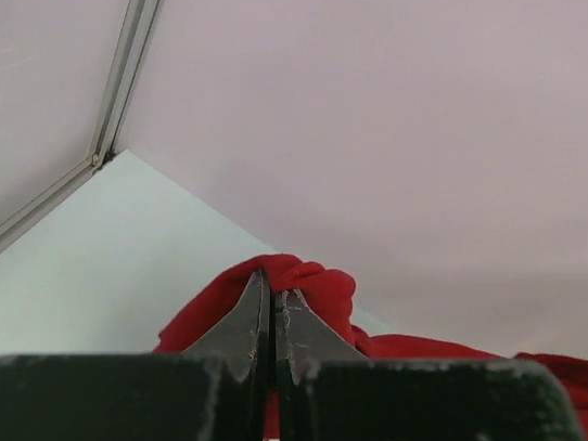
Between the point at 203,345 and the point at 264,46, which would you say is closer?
the point at 203,345

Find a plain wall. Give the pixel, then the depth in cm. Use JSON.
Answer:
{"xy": [383, 99], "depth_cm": 55.3}

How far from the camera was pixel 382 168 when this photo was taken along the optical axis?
0.61 metres

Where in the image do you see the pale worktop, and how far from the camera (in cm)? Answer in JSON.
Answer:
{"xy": [80, 283], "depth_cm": 54.6}

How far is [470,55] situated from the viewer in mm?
494

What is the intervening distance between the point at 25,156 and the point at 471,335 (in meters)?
0.76

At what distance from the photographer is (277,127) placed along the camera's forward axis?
626 millimetres

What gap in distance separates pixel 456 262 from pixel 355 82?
0.33 m

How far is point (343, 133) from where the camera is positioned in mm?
600

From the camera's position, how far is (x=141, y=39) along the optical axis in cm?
59.1

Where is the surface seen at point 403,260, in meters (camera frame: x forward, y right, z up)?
(0.701, 0.180, -0.067)

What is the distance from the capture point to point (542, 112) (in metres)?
0.51

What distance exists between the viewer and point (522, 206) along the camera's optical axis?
1.908ft

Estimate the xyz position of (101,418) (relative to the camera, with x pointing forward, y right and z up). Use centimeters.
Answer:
(2.9, -1.4, -1.4)

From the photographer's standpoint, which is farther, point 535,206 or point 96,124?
point 96,124

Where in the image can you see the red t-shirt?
(323, 295)

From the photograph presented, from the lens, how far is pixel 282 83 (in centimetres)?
58.3

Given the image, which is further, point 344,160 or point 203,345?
point 344,160

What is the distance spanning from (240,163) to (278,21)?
23.0cm

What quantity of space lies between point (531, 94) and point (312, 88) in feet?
0.87
